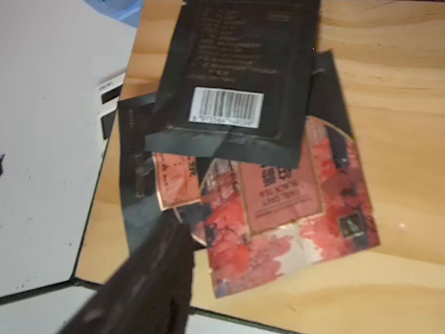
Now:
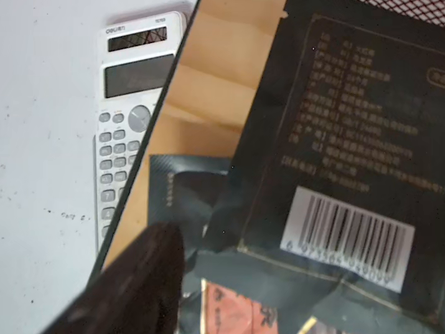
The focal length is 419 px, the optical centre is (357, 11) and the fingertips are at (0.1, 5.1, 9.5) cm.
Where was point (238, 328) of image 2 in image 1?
[177, 183]
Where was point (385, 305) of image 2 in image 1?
[250, 136]
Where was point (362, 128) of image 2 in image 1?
[231, 50]
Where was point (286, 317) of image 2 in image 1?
[201, 163]
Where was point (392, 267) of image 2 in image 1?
[252, 116]
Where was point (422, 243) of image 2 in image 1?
[267, 100]
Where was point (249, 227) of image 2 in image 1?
[173, 115]
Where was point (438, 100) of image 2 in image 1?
[272, 26]
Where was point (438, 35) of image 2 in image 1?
out of view
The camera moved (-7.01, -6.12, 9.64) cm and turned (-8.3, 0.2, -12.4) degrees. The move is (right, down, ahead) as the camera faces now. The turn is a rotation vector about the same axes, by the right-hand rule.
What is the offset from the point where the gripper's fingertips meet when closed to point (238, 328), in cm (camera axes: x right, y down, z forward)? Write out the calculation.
In image 1: (177, 183)
Lens distortion: small
Without the rotation = (177, 183) rotated by (8.3, -0.2, 12.4) degrees = (157, 76)
Shift in y = 76 - 328 = -252 px
Pixels from centre = 76 - 11 = 65 px
Depth = (focal length · move down - pixels from centre · move ahead) / shift = (419 · (-6.12) - 65 · 9.64) / (-252) = (-2564.28 - 626.6) / (-252) = -3190.88 / (-252) = 12.7 cm
Right of the camera ≈ -3.6 cm
Down from the camera ≈ 9.0 cm
Offset = (right, down, depth) - fingertips = (-3.6, 9.0, 12.7) - (0.1, 5.1, 9.5) = (-3.7, 3.9, 3.2) cm
Between the fingers? no
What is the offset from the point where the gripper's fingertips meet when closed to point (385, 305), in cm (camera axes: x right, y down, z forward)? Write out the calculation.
In image 1: (250, 136)
Lens distortion: small
Without the rotation = (250, 136) rotated by (8.3, -0.2, 12.4) degrees = (234, 48)
Shift in y = 48 - 305 = -257 px
Pixels from centre = 48 - 11 = 37 px
Depth = (focal length · move down - pixels from centre · move ahead) / shift = (419 · (-6.12) - 37 · 9.64) / (-257) = (-2564.28 - 356.68) / (-257) = -2920.96 / (-257) = 11.4 cm
Right of the camera ≈ 0.8 cm
Down from the camera ≈ 7.5 cm
Offset = (right, down, depth) - fingertips = (0.8, 7.5, 11.4) - (0.1, 5.1, 9.5) = (0.7, 2.4, 1.9) cm
Between the fingers? no
